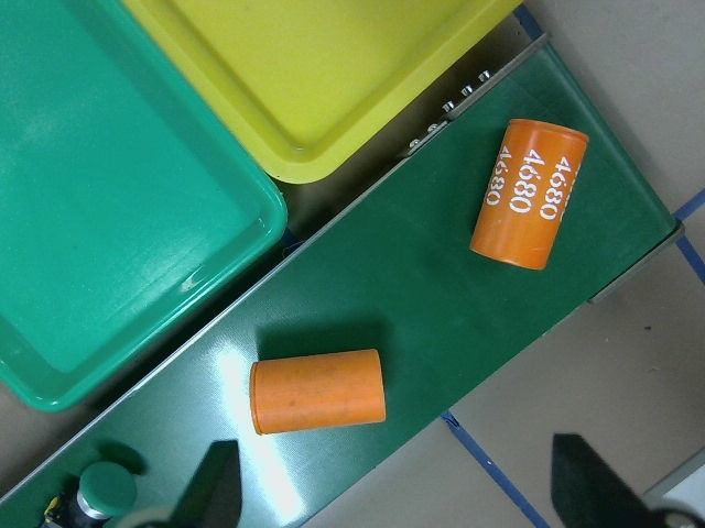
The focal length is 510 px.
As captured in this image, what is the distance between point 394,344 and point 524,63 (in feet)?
0.639

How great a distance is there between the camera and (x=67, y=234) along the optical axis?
37.7cm

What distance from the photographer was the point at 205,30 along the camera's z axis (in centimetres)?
35.7

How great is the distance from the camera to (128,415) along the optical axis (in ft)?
1.121

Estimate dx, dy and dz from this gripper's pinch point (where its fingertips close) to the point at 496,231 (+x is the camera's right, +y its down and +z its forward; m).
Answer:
(0.073, -0.077, 0.146)

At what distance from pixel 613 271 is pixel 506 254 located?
8.8 centimetres

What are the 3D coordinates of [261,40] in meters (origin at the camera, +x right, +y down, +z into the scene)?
(-0.066, -0.158, 0.360)

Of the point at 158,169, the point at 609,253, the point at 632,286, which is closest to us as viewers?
the point at 609,253

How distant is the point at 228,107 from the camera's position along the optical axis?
0.341m

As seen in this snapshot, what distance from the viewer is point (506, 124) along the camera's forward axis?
318 millimetres

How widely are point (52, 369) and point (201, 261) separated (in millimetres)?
146

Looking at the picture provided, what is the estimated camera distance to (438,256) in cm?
33.2

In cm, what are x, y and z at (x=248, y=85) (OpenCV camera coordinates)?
(-7.6, -12.8, 36.6)

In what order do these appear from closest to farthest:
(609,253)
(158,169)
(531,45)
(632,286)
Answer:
(531,45)
(609,253)
(158,169)
(632,286)

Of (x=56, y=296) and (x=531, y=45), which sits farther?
(x=56, y=296)

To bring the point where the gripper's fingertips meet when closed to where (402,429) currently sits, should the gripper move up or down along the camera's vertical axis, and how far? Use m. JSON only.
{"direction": "down", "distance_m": 0.056}

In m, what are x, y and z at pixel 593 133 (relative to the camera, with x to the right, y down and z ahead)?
(0.150, -0.082, 0.322)

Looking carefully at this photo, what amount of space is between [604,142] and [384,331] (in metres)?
0.184

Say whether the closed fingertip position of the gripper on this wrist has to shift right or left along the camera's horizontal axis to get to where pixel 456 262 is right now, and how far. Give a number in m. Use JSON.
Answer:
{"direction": "right", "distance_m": 0.054}

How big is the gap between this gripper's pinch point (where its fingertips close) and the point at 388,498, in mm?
314

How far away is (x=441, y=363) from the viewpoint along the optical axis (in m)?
0.345

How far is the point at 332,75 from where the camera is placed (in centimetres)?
36.8

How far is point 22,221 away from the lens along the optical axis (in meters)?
0.374

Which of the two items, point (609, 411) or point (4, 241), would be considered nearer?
point (4, 241)

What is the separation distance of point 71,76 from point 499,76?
0.289 m

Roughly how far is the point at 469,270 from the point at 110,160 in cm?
26.4

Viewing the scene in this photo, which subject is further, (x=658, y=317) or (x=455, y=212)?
(x=658, y=317)
